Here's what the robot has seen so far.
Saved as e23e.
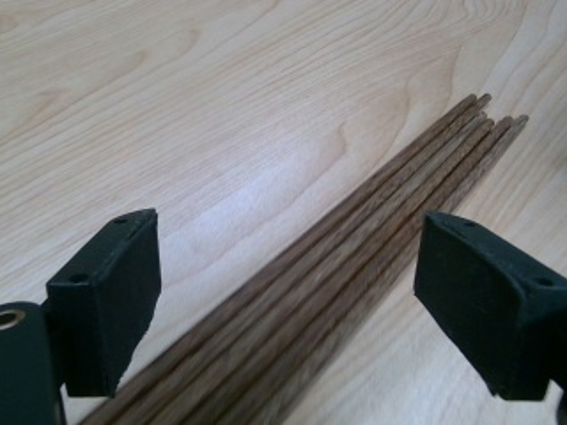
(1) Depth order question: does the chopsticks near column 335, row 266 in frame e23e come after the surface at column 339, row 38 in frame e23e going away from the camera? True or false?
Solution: false
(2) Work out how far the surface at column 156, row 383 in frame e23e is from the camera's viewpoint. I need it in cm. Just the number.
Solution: 11.8
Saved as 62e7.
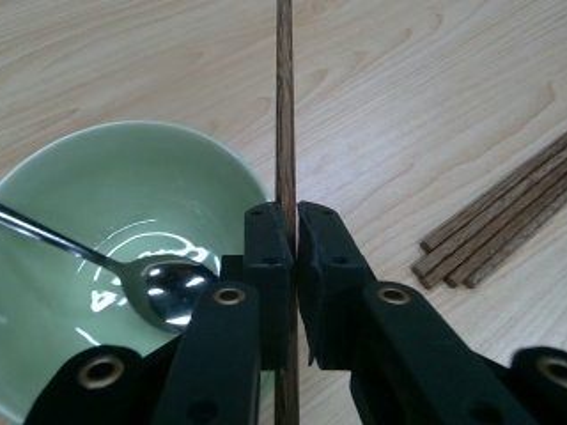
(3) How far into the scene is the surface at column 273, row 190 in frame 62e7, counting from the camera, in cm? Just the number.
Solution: 23.5
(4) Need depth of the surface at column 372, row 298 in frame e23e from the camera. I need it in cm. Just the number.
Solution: 14.3
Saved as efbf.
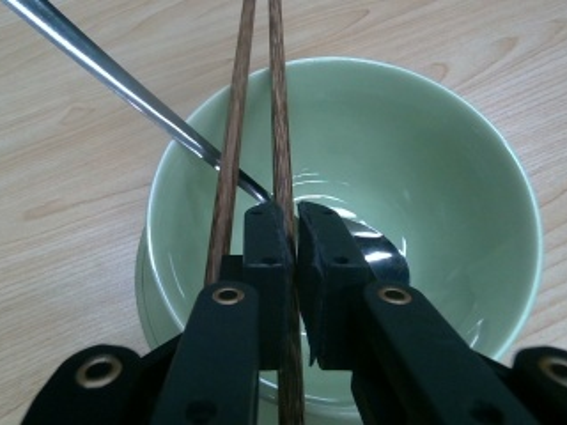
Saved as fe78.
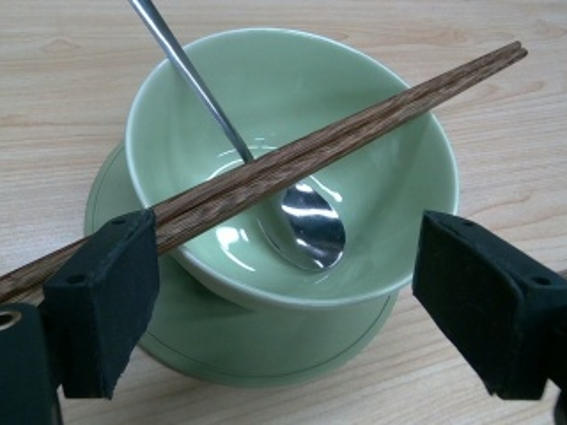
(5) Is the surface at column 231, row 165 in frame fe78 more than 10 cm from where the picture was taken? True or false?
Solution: true
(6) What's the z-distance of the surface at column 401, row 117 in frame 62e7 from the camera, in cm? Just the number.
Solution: 26.9
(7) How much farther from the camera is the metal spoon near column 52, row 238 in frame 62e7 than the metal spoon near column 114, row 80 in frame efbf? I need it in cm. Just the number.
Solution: 3.2
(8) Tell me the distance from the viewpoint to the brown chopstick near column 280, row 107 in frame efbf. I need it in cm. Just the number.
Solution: 12.0
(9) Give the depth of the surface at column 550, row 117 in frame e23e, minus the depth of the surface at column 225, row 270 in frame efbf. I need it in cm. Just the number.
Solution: 13.4
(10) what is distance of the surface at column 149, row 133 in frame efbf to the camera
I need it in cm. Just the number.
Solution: 21.8
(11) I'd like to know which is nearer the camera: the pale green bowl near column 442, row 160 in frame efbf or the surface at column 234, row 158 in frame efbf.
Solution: surface at column 234, row 158 in frame efbf
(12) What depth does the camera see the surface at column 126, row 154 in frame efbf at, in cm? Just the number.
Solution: 21.2
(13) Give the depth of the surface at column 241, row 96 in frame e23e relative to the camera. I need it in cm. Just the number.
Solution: 18.9
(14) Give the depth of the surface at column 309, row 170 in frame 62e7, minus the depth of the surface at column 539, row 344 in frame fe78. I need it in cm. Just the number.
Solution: 17.3
